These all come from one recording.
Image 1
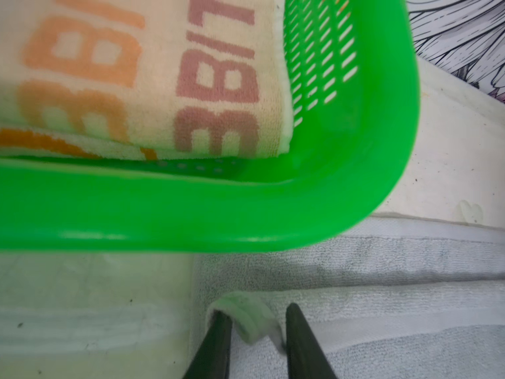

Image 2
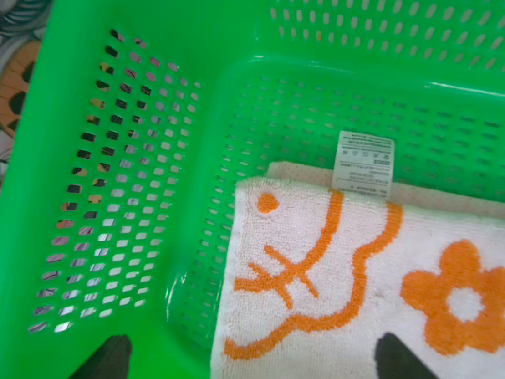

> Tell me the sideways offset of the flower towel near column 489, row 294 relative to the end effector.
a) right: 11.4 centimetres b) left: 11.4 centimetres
a
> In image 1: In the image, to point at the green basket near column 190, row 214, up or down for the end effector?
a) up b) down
a
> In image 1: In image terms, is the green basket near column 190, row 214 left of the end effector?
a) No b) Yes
b
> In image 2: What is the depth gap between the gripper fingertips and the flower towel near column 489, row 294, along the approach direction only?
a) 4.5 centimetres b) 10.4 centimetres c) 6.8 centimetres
a
